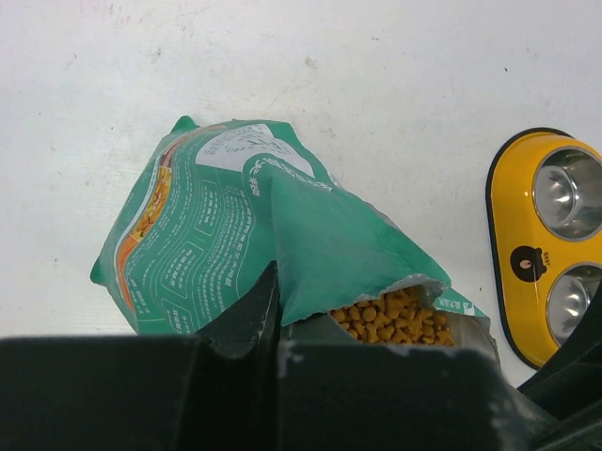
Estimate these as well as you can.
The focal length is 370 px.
[INFO] depth at the spot at pixel <594, 312>: 8 inches
[INFO] straight-line distance the spot at pixel <579, 435> to the spot at pixel <513, 248>: 16 inches
[INFO] estimated 3D distance, the spot at pixel <100, 47> to the spot at pixel <427, 97>: 17 inches
